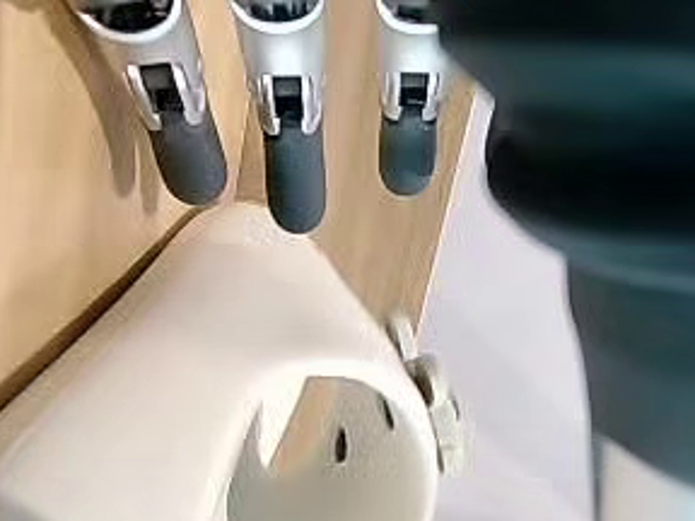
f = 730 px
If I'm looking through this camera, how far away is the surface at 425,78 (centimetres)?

12.6

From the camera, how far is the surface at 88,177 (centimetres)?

11.1

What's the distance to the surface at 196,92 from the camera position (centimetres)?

12.0

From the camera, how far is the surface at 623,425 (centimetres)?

6.1

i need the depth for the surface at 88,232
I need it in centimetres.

11.6

